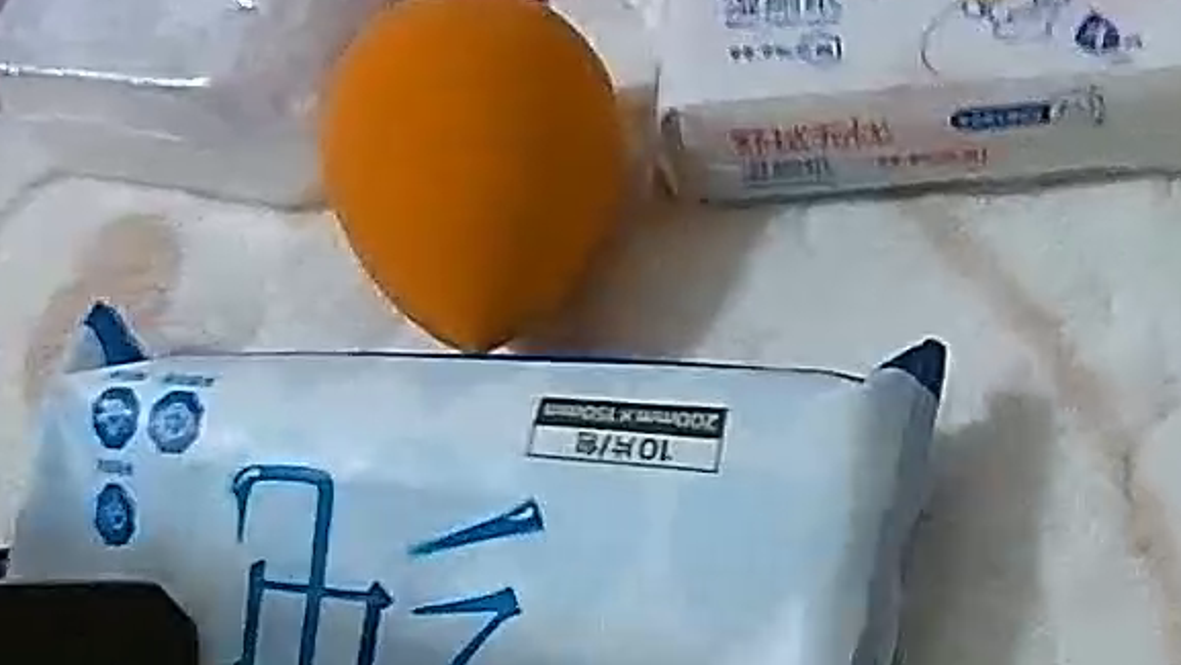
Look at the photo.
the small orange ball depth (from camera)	18 centimeters
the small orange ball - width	4 centimeters
